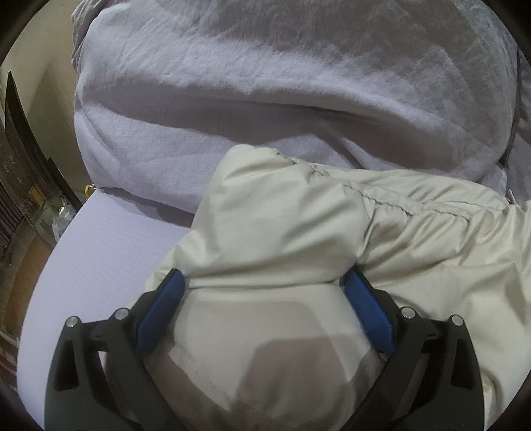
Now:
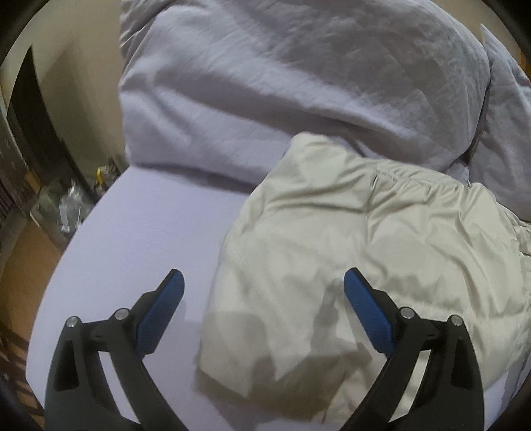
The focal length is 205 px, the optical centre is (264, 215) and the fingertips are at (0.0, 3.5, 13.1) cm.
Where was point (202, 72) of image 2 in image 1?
[116, 76]
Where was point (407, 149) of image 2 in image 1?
[430, 148]
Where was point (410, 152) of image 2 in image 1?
[435, 153]
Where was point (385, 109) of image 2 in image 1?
[388, 80]
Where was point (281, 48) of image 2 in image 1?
[209, 16]
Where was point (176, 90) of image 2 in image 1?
[101, 105]
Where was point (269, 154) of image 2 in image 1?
[203, 175]
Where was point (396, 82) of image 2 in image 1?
[400, 33]
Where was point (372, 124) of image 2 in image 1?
[367, 106]
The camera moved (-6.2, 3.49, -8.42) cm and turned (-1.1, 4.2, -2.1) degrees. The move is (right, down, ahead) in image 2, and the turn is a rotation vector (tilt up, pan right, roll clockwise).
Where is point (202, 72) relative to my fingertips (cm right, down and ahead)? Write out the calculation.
Match in image 1: (116, 76)
Lens distortion: too large to triangulate
Depth ≈ 18.4 cm
Right of the camera ≈ -7.1 cm
Down from the camera ≈ -16.3 cm
From the fingertips = (right, down, depth) − fingertips = (-7.1, -16.3, 18.4) − (0.0, 3.5, 13.1) = (-7.1, -19.8, 5.3) cm
Between the fingers? no
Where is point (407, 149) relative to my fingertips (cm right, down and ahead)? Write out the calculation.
Match in image 1: (430, 148)
Lens distortion: too large to triangulate
Depth ≈ 19.8 cm
Right of the camera ≈ 17.7 cm
Down from the camera ≈ -8.1 cm
From the fingertips = (right, down, depth) − fingertips = (17.7, -8.1, 19.8) − (0.0, 3.5, 13.1) = (17.7, -11.6, 6.7) cm
Between the fingers? no
